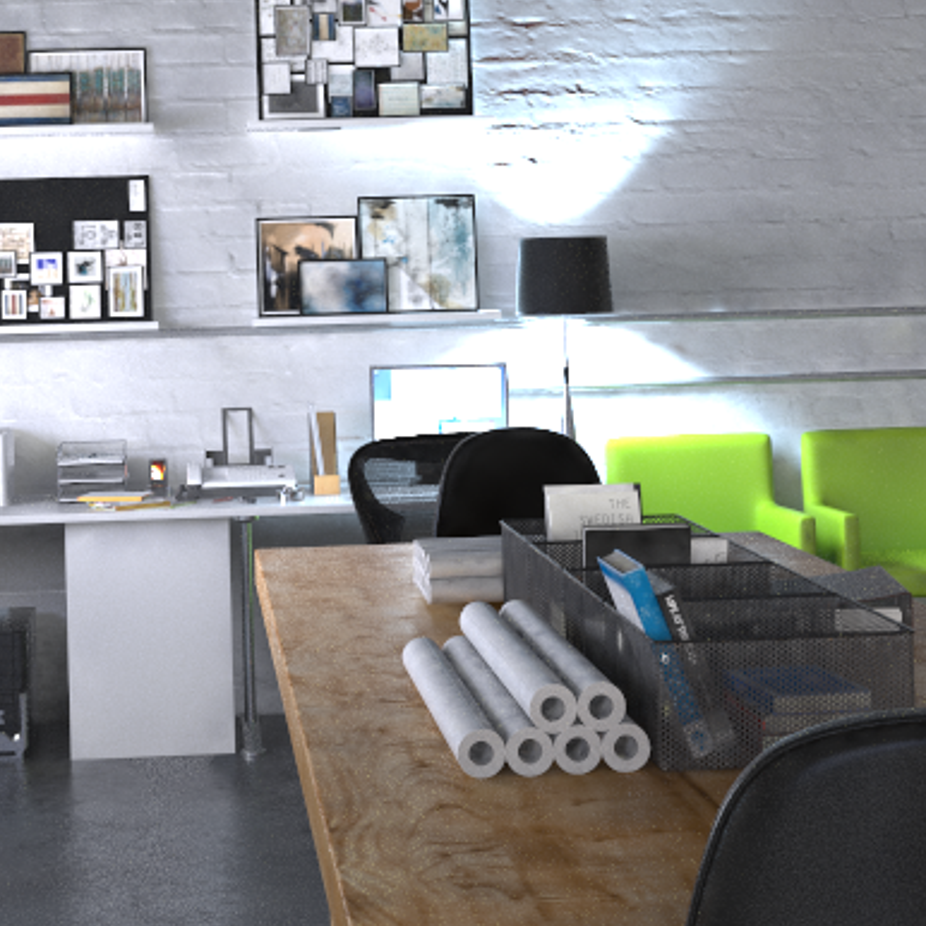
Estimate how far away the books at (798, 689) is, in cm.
264.5
